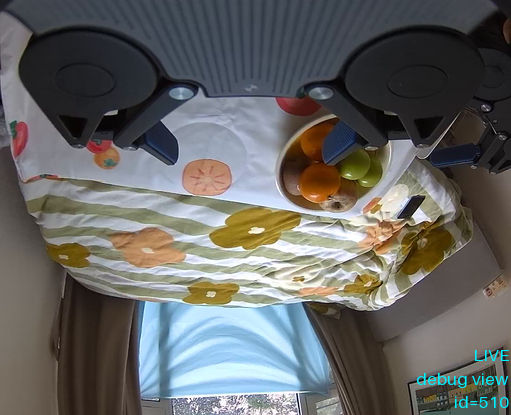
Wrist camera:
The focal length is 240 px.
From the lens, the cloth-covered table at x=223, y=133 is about 319mm away.
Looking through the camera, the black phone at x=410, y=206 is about 810mm away.
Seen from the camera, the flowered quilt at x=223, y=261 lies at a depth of 942mm.
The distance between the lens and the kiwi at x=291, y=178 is 351mm.
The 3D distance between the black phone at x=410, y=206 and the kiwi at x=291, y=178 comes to 739mm.
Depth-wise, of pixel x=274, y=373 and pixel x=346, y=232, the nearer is pixel x=346, y=232.
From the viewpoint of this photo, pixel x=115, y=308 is 1188mm away.
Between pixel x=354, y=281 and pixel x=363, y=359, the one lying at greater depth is pixel x=363, y=359.
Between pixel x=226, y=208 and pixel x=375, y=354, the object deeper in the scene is pixel x=375, y=354.
